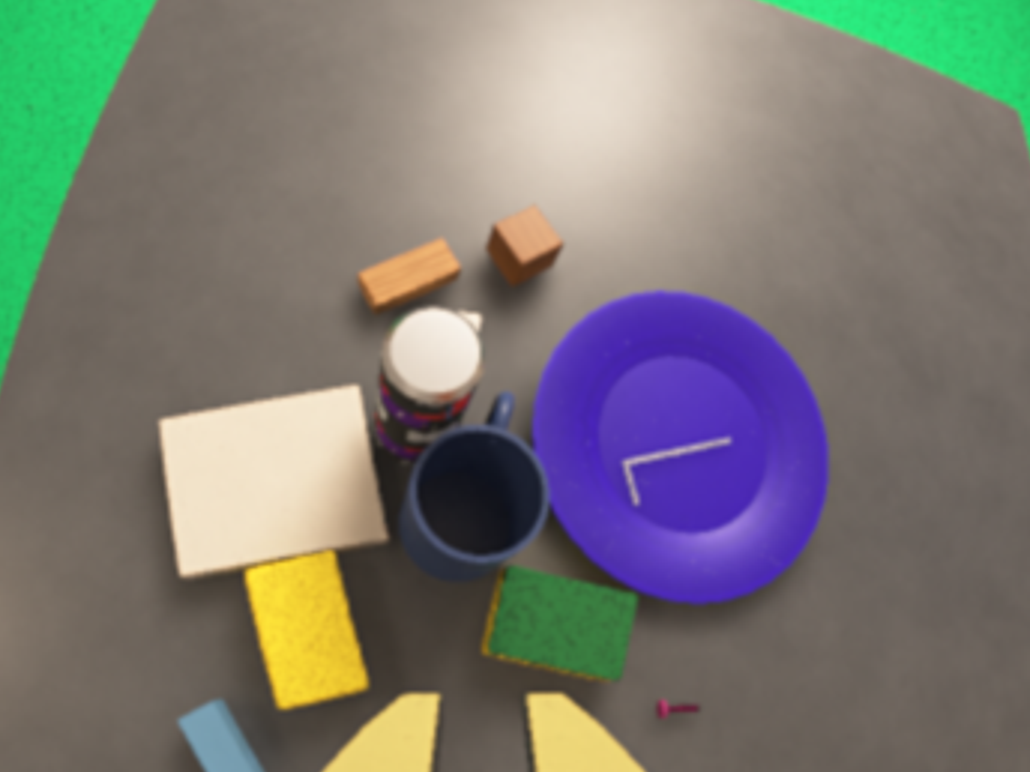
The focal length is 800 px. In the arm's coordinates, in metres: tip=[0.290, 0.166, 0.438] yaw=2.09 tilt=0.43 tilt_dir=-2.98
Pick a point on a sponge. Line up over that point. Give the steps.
Sponge: pixel (306, 629)
Going straight down, the gripper lands at: (389, 676)
Offset right in the picture ≈ -0.050 m
Offset up in the picture ≈ 0.026 m
Picture right, in the arm's axes = (cos(yaw), sin(yaw)) = (cos(2.09), sin(2.09)) = (-0.496, 0.868)
Picture up, in the arm's axes = (-sin(yaw), cos(yaw)) = (-0.868, -0.496)
Move = offset right · picture right + offset up · picture up = -0.050 · (-0.496, 0.868) + 0.026 · (-0.868, -0.496) = (0.002, -0.056) m
New position = tip + move = (0.290, 0.166) + (0.002, -0.056) = (0.292, 0.110) m
Length of the move = √(0.002² + (-0.056)²) = 0.056 m
Lined up to begin with (within 0.02 m)? 0.056 ≥ 0.02, so no
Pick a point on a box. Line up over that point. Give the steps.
Box: pixel (270, 483)
Going straight down, the gripper lands at: (389, 676)
Offset right in the picture ≈ -0.075 m
Offset up in the picture ≈ 0.117 m
Picture right, in the arm's axes = (cos(yaw), sin(yaw)) = (cos(2.09), sin(2.09)) = (-0.496, 0.868)
Picture up, in the arm's axes = (-sin(yaw), cos(yaw)) = (-0.868, -0.496)
Move = offset right · picture right + offset up · picture up = -0.075 · (-0.496, 0.868) + 0.117 · (-0.868, -0.496) = (-0.064, -0.123) m
New position = tip + move = (0.290, 0.166) + (-0.064, -0.123) = (0.226, 0.043) m
Length of the move = √((-0.064)² + (-0.123)²) = 0.139 m
Lined up to begin with (within 0.02 m)? 0.139 ≥ 0.02, so no
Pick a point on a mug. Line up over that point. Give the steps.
Mug: pixel (474, 498)
Going straight down, the gripper lands at: (389, 676)
Offset right in the picture ≈ 0.054 m
Offset up in the picture ≈ 0.114 m
Picture right, in the arm's axes = (cos(yaw), sin(yaw)) = (cos(2.09), sin(2.09)) = (-0.496, 0.868)
Picture up, in the arm's axes = (-sin(yaw), cos(yaw)) = (-0.868, -0.496)
Move = offset right · picture right + offset up · picture up = 0.054 · (-0.496, 0.868) + 0.114 · (-0.868, -0.496) = (-0.126, -0.010) m
New position = tip + move = (0.290, 0.166) + (-0.126, -0.010) = (0.164, 0.156) m
Length of the move = √((-0.126)² + (-0.010)²) = 0.126 m
Lined up to begin with (within 0.02 m)? 0.126 ≥ 0.02, so no
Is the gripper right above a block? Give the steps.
Block: pixel (226, 755)
Going straight down, the gripper lands at: (389, 676)
Offset right in the picture ≈ -0.096 m
Offset up in the picture ≈ -0.050 m
Picture right, in the arm's axes = (cos(yaw), sin(yaw)) = (cos(2.09), sin(2.09)) = (-0.496, 0.868)
Picture up, in the arm's axes = (-sin(yaw), cos(yaw)) = (-0.868, -0.496)
Move = offset right · picture right + offset up · picture up = -0.096 · (-0.496, 0.868) + (-0.050) · (-0.868, -0.496) = (0.091, -0.059) m
New position = tip + move = (0.290, 0.166) + (0.091, -0.059) = (0.381, 0.107) m
Length of the move = √(0.091² + (-0.059)²) = 0.108 m
Lined up (within 0.02 m)? 0.108 ≥ 0.02, so no
